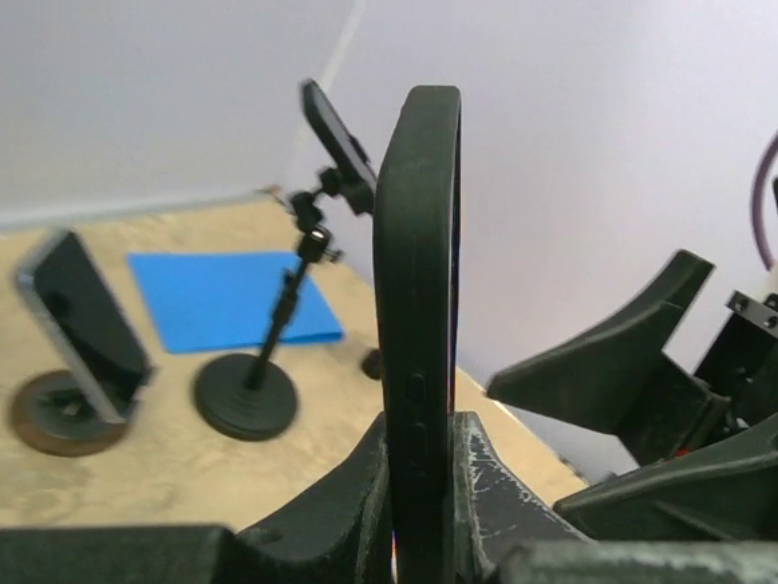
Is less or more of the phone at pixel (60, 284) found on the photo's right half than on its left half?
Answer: less
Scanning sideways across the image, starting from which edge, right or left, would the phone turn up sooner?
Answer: left
